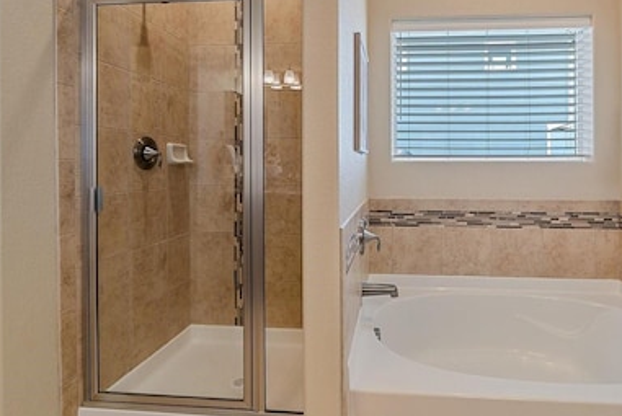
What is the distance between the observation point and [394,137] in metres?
2.47

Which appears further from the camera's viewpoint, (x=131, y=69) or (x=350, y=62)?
(x=131, y=69)

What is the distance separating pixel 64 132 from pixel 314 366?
1.36 metres

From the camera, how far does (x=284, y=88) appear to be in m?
2.10

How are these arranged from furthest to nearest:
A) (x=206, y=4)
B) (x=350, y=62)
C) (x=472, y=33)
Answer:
(x=472, y=33)
(x=206, y=4)
(x=350, y=62)

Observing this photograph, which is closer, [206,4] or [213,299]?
[206,4]

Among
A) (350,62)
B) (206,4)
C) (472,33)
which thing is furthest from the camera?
(472,33)

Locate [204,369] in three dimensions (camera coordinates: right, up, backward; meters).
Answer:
(-0.48, -0.76, -2.26)

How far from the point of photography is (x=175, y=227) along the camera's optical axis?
8.13 feet

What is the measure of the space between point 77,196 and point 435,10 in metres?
1.98

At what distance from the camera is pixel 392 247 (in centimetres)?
248

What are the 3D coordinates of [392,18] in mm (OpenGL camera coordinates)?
(469, 1071, -2366)

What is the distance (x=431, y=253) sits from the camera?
242 centimetres

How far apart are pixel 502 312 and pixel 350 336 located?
41.0 inches

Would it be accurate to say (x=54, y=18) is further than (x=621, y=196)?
No

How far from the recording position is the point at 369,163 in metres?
2.48

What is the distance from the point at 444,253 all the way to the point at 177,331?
58.1 inches

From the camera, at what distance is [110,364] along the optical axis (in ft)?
7.02

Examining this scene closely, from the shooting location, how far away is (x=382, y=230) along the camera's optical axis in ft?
8.16

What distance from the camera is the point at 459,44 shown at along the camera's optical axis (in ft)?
7.74

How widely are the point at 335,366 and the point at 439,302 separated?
1072 millimetres

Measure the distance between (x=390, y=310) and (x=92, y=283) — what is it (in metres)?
1.33

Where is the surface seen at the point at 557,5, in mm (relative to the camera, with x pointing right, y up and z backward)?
(1347, 1105, -2151)
